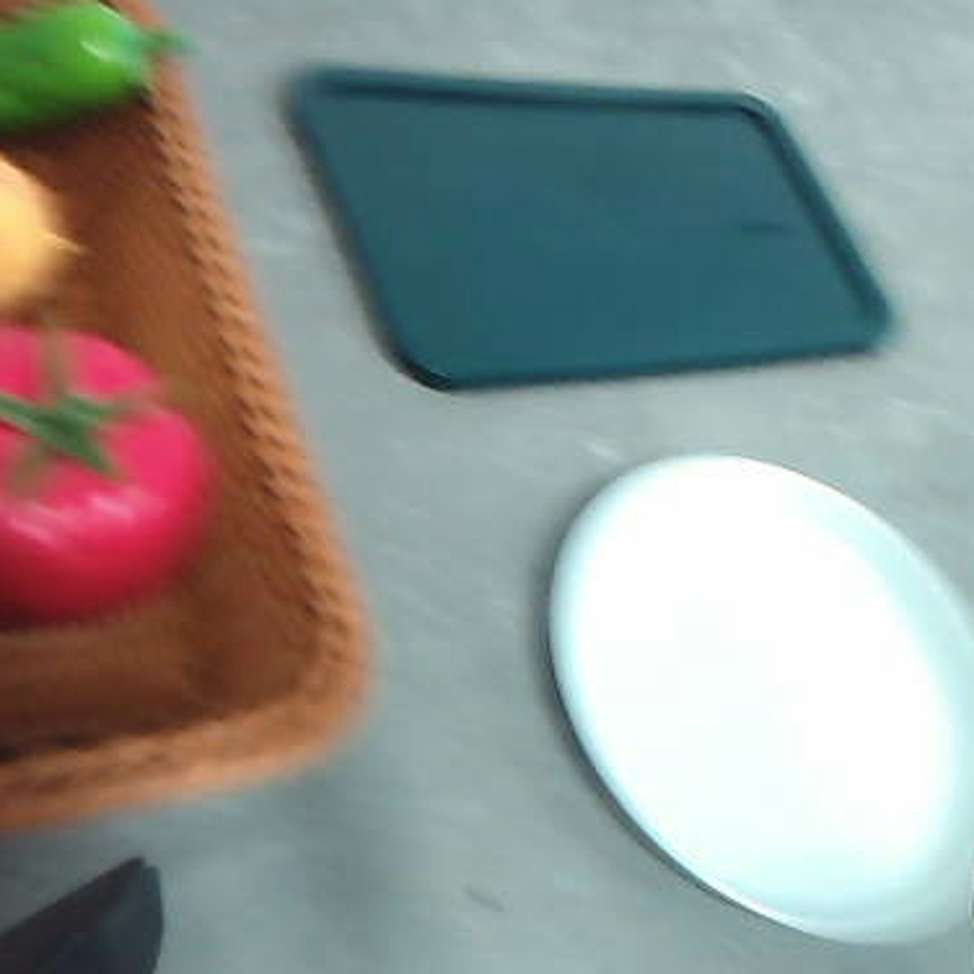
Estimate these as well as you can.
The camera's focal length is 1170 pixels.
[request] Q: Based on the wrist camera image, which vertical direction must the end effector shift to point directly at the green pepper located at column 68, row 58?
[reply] Nudge it up.
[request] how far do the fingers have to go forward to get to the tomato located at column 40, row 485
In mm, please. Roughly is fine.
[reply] The tomato located at column 40, row 485: 174 mm.
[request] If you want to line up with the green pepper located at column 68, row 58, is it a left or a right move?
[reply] Left, judging by the image.
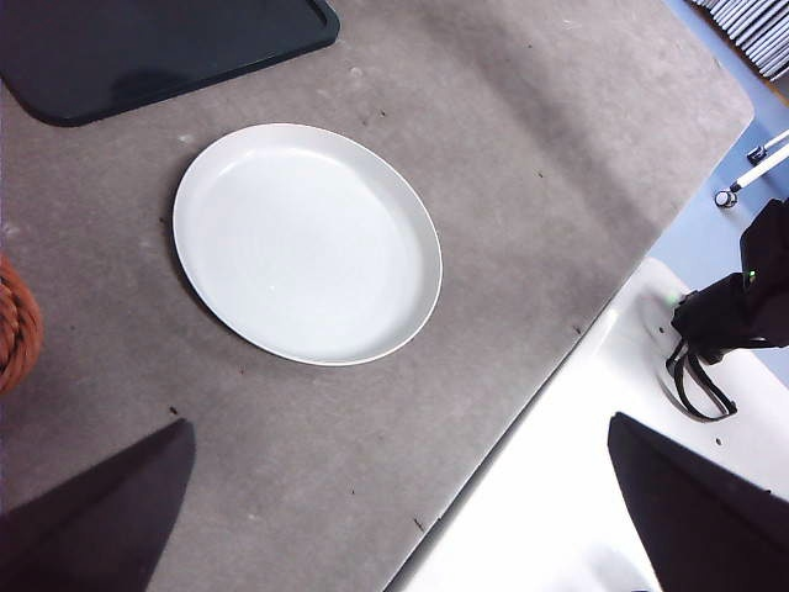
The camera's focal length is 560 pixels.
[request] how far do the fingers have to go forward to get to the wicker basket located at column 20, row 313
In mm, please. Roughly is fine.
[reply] The wicker basket located at column 20, row 313: 120 mm.
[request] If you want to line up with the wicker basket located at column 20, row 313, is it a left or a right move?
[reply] Left, judging by the image.
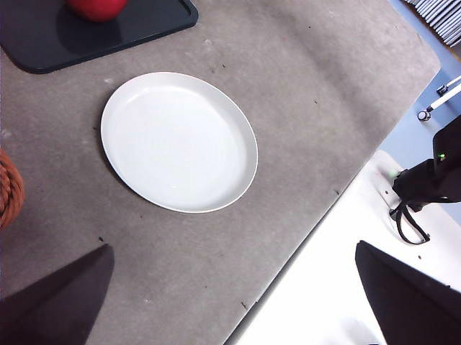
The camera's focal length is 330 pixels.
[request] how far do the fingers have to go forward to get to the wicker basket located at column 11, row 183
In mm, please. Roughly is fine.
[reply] The wicker basket located at column 11, row 183: 119 mm.
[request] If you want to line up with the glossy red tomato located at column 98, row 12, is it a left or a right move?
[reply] Left, judging by the image.
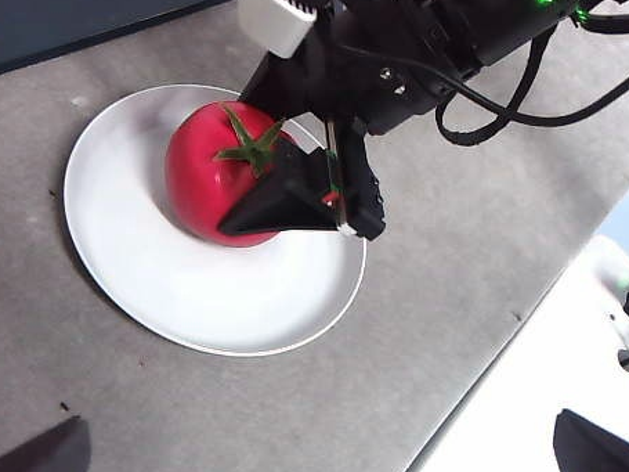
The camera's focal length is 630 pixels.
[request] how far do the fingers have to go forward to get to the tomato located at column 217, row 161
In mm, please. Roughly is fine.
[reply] The tomato located at column 217, row 161: 234 mm.
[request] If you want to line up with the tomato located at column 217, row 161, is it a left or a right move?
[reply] Left, judging by the image.
